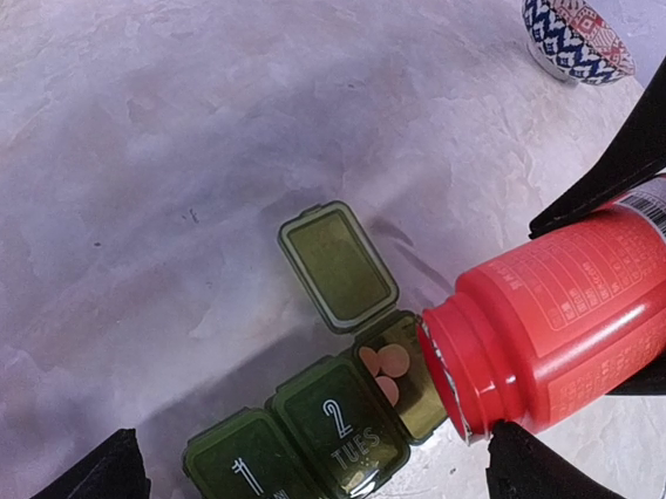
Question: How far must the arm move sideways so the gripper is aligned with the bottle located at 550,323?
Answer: right by 0.054 metres

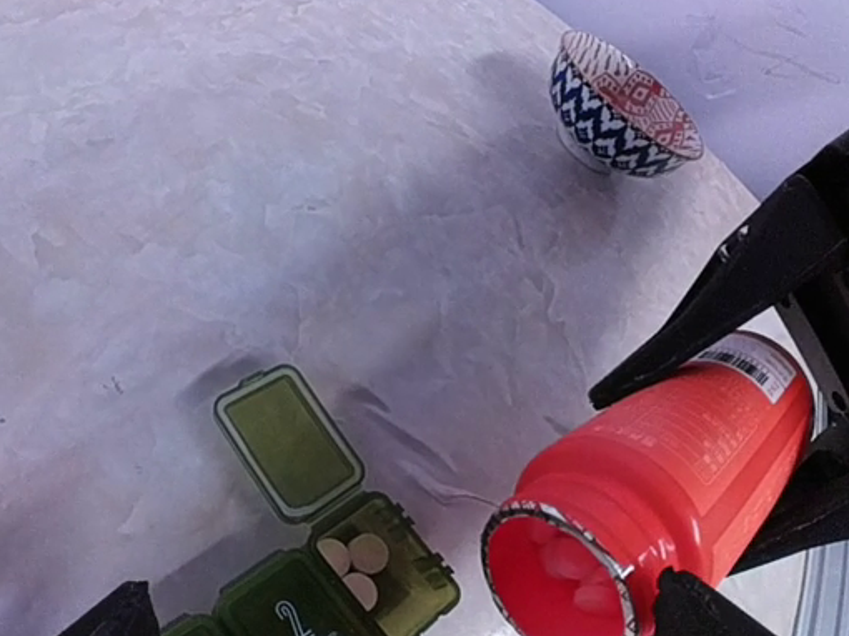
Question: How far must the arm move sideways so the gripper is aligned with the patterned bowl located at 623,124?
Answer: right by 0.125 metres

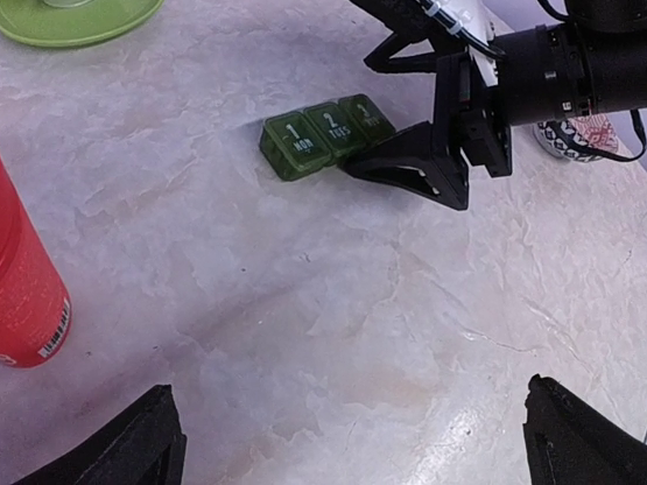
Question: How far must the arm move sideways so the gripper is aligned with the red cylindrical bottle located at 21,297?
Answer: left by 0.106 metres

